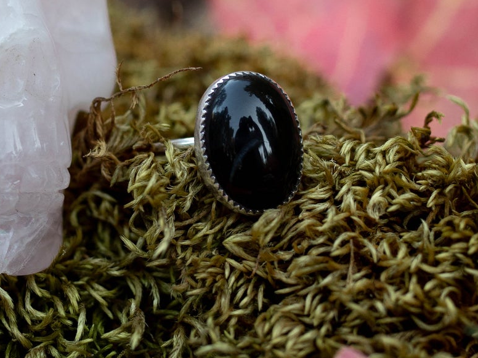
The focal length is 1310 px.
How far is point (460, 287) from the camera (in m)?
0.14
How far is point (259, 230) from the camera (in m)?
0.15
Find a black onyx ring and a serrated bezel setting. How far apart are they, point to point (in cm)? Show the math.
Black onyx ring: at (247, 142), depth ≈ 14.6 cm
Serrated bezel setting: at (203, 142), depth ≈ 14.7 cm
Difference across the image ≈ 0.5 cm
Depth difference = 14.7 - 14.6 = 0.1 cm
Distance = sqrt(difference across the image^2 + depth difference^2) = sqrt(0.5^2 + 0.1^2) = 0.5 cm
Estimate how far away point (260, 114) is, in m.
0.15
